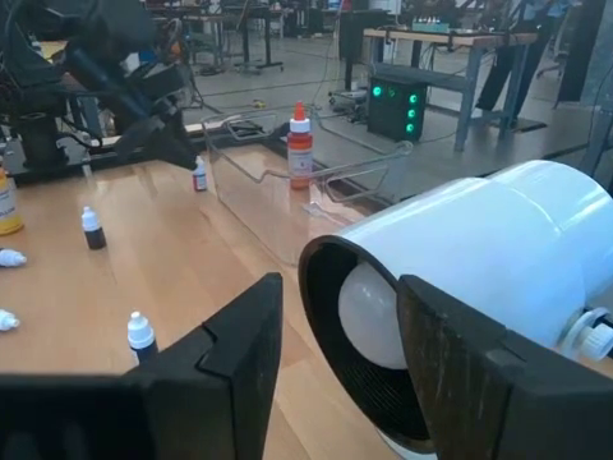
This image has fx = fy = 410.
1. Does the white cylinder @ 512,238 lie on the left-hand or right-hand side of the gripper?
right
